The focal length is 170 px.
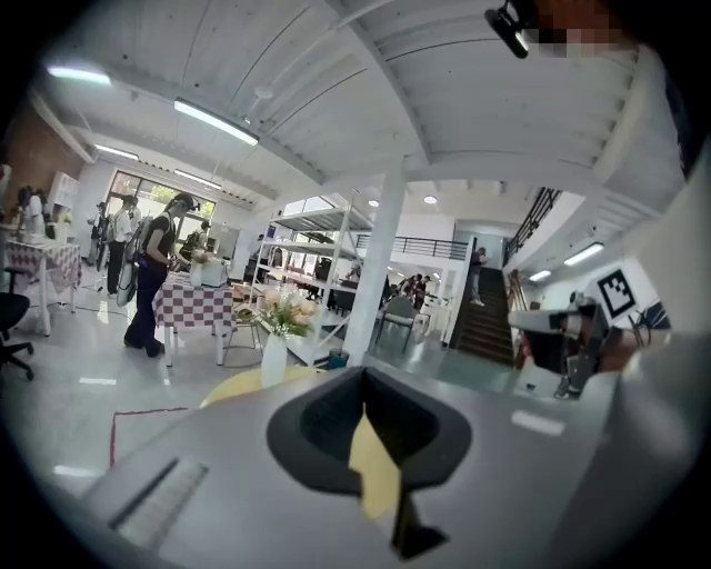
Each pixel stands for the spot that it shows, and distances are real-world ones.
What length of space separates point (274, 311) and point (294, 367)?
364mm

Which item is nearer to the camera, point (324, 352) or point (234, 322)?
point (234, 322)

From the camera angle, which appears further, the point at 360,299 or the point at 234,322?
the point at 360,299

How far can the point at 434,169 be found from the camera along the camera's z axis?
166.4 centimetres

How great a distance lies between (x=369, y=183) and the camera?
7.737 ft

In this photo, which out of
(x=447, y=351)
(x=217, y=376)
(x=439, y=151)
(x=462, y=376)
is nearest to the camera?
(x=217, y=376)

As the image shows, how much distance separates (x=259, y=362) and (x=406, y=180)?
2.870 meters

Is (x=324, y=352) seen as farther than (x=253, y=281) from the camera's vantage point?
No

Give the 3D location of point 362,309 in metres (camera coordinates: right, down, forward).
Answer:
(0.027, 0.294, 1.895)

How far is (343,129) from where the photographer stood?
63.54 inches

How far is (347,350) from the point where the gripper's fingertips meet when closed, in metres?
1.974

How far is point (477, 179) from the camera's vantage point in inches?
59.70

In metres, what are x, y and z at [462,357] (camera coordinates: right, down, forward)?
(1.832, 1.319, 2.590)

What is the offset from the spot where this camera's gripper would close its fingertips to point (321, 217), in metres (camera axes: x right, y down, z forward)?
(-0.515, -0.927, 1.965)

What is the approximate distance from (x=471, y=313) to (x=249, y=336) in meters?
4.783

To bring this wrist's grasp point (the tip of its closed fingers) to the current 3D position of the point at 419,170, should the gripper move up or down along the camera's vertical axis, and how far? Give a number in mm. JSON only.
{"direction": "up", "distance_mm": 1450}

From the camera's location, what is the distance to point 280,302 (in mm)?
418

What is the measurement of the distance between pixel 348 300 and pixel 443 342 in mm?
2242

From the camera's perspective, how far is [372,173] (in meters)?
2.140

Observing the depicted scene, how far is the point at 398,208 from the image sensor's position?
1985mm

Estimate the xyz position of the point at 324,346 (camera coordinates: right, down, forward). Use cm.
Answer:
(-46.5, 82.1, 209.9)

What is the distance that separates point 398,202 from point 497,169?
1.227m

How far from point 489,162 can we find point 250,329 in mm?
3860

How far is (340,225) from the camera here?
226.4cm

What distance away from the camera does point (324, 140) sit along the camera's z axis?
6.069 ft

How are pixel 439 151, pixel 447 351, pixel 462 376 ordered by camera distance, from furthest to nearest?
pixel 447 351 → pixel 462 376 → pixel 439 151

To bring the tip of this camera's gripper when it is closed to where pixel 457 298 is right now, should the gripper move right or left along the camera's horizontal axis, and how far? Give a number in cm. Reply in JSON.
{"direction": "right", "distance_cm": 194.4}
